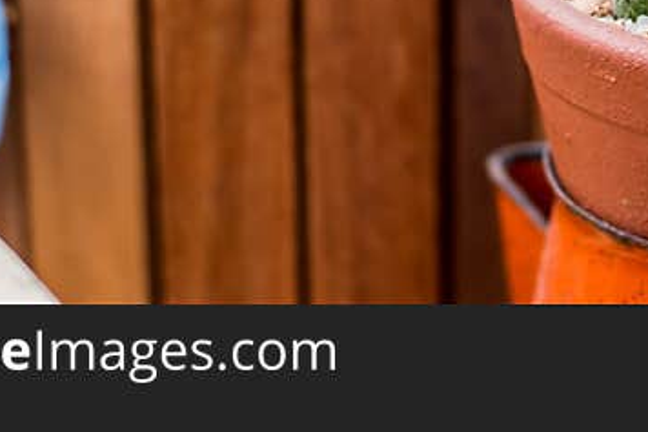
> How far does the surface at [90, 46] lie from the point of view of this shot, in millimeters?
947
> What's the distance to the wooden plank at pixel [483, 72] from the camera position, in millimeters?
990
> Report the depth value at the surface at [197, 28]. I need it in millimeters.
939
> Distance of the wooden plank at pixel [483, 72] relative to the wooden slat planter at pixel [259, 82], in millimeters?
81
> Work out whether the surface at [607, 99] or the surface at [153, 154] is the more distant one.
surface at [153, 154]
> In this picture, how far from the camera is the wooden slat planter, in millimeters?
949
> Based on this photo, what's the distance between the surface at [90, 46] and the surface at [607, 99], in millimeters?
244
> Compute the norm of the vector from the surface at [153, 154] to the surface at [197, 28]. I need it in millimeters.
47
